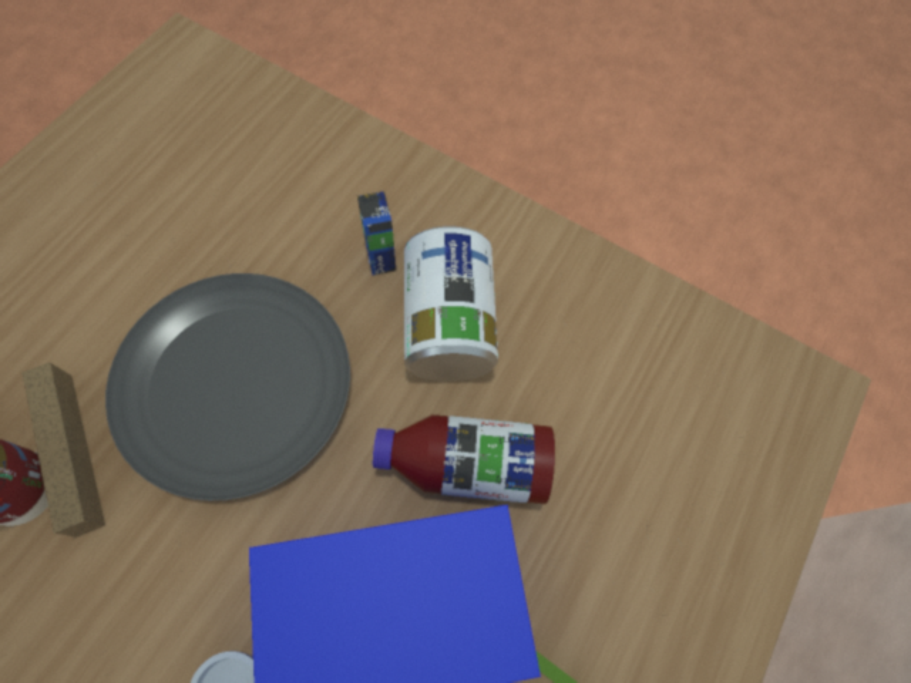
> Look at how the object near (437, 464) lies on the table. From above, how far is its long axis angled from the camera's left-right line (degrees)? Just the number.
5
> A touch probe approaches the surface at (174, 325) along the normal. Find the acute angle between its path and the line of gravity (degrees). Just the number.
18
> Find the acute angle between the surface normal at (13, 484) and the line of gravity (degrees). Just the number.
90
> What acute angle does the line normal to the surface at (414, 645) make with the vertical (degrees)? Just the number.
0
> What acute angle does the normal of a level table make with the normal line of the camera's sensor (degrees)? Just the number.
22
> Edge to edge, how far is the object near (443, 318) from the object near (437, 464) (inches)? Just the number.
1.4
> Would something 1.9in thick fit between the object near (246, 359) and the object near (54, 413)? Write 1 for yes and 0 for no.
0
